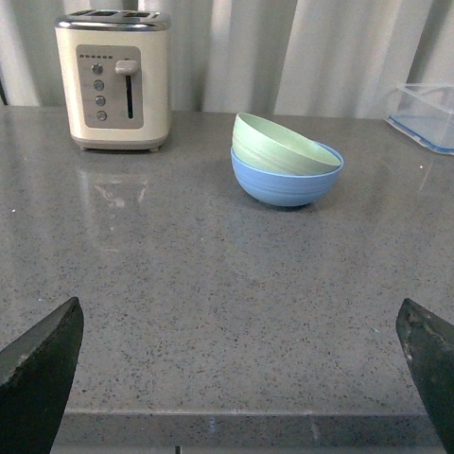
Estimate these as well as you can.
Query: Along the gripper's pointing direction, how far is the fingertip plane from the blue bowl seen at <280, 189>? No need to be exact. Use a full sentence.
Result: To be level with the blue bowl seen at <280, 189>, the gripper must still advance 304 mm.
Query: I need to center on the blue bowl seen at <280, 189>. Shift left or right? Use a full sentence.
Result: Relative to the gripper, the blue bowl seen at <280, 189> is on the right.
Query: camera to the green bowl seen at <270, 147> distance pls
No need to be exact. Use a full sentence.
Result: The depth at the green bowl seen at <270, 147> is 396 mm.
Query: How far left/right must the TCP travel to sit in line with the green bowl seen at <270, 147>? No need to be exact. Use a full sentence.
Result: The TCP must translate sideways to align with the green bowl seen at <270, 147>, by 64 mm to the right.
